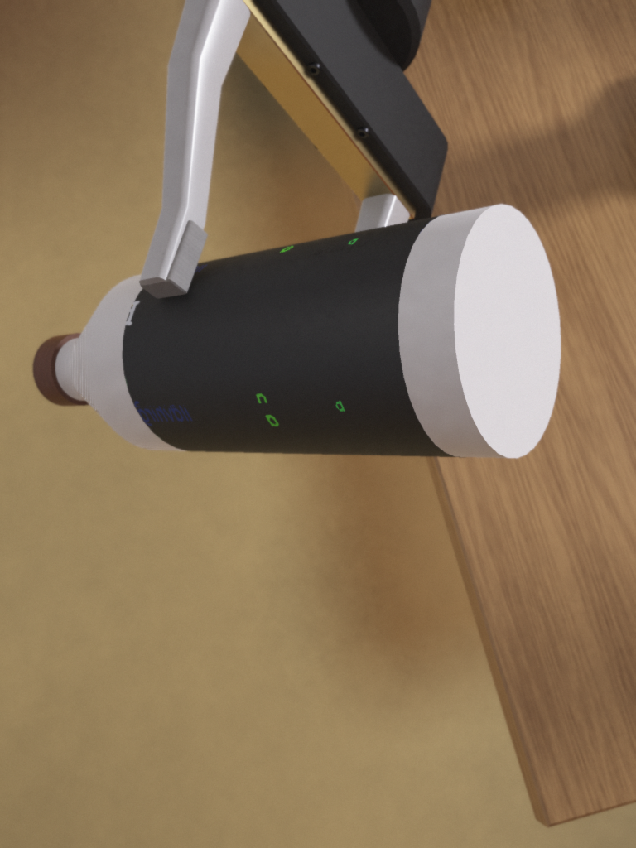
Figure out whether the bottle at pixel x=332, y=347 or the surface at x=552, y=729 is nearer the camera.
the bottle at pixel x=332, y=347
The surface at x=442, y=151 vs the surface at x=381, y=448, which is nearer the lens?
the surface at x=381, y=448
Answer this for the image: the surface at x=567, y=316 closer to the camera than the surface at x=552, y=329? (yes/no)
no
